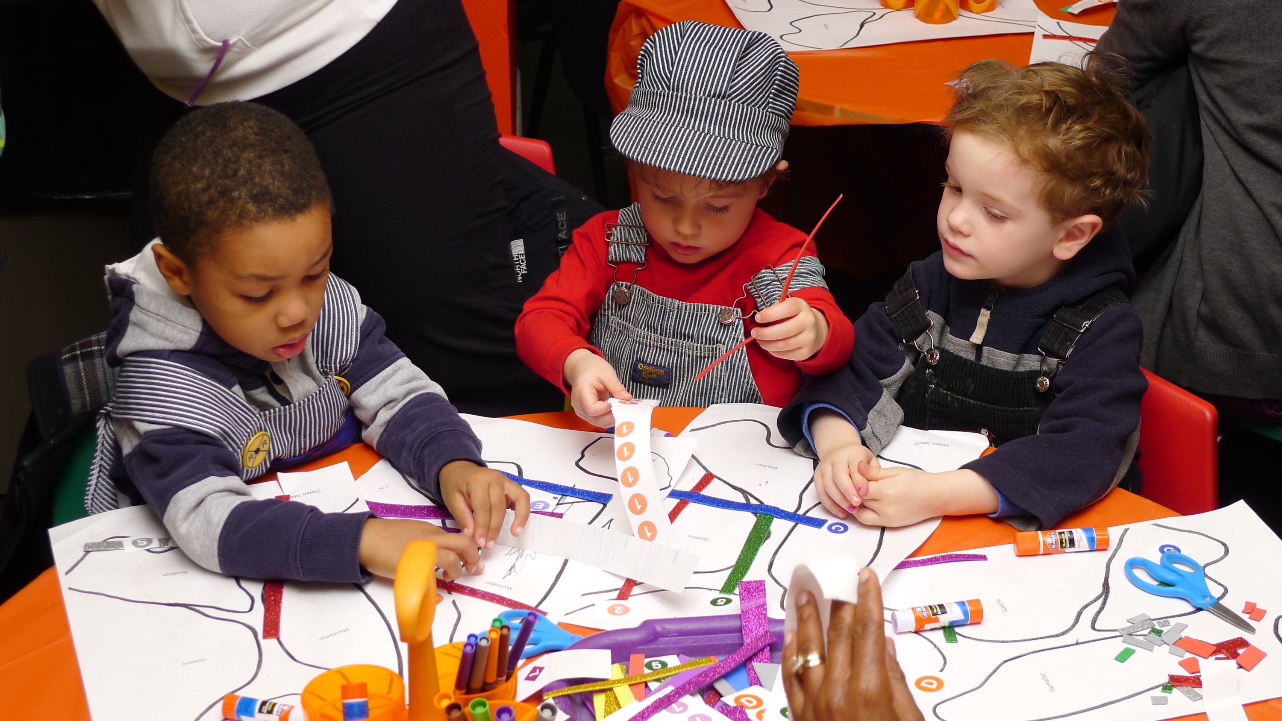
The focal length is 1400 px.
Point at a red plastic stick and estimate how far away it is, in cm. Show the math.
Pixel: (781, 292)
Endpoints: (699, 379), (845, 195)
Apparent size = sqrt((845 - 699)^2 + (379 - 195)^2) = 235 px
Actual size ≈ 26.5 cm
Distance = focal length * actual size / apparent size = 1400 * 26.5 / 235 = 157.9 cm
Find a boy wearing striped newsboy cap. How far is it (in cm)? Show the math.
Pixel: (690, 245)
Endpoints: (655, 398), (736, 30)
Apparent size = sqrt((736 - 655)^2 + (398 - 30)^2) = 377 px
Actual size ≈ 43.7 cm
Distance = focal length * actual size / apparent size = 1400 * 43.7 / 377 = 162.3 cm
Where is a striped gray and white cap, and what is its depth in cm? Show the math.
Pixel: (708, 103)
Endpoints: (610, 126), (798, 81)
Apparent size = sqrt((798 - 610)^2 + (126 - 81)^2) = 193 px
Actual size ≈ 22.0 cm
Distance = focal length * actual size / apparent size = 1400 * 22.0 / 193 = 159.6 cm
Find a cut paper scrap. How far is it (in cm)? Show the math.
Pixel: (604, 551)
Endpoints: (504, 525), (691, 571)
Apparent size = sqrt((691 - 504)^2 + (571 - 525)^2) = 193 px
Actual size ≈ 17.8 cm
Distance = focal length * actual size / apparent size = 1400 * 17.8 / 193 = 129.1 cm
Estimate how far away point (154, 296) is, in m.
1.352
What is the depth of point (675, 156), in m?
1.558
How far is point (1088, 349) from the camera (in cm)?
145.5
